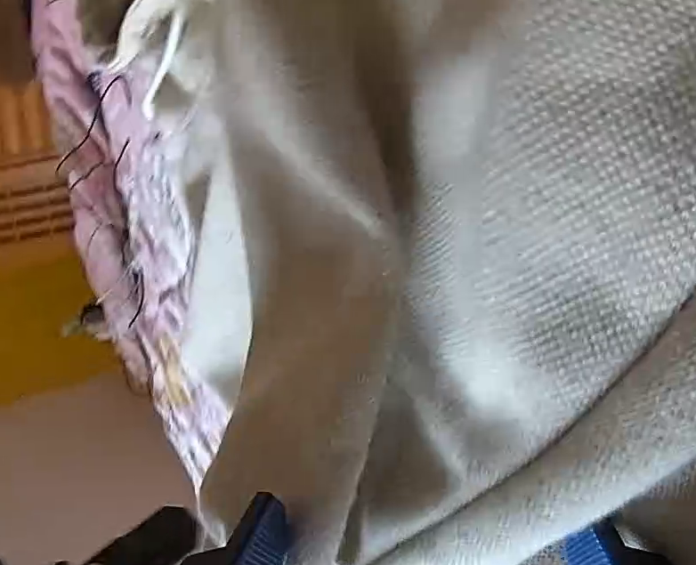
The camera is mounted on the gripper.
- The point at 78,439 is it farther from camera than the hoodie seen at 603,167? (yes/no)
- yes
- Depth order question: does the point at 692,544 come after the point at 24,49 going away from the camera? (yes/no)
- no
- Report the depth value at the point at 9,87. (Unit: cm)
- About 98.6 centimetres.
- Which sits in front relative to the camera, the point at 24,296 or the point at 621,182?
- The point at 621,182, it seems.
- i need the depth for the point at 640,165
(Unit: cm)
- About 7.4 centimetres from the camera.
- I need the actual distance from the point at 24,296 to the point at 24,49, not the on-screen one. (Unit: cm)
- Estimated: 85.0 centimetres.
